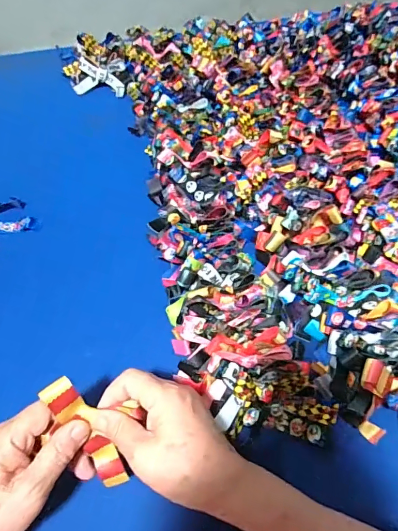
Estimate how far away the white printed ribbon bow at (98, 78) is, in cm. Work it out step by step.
Endpoints: (72, 87), (125, 87)
True size ≈ 9.5 cm
Size in pixels = 125 - 72 = 53 px
Focal length ≈ 400 px
Depth = focal length · true size / size in pixels = 400 · 9.5 / 53 = 71.7 cm
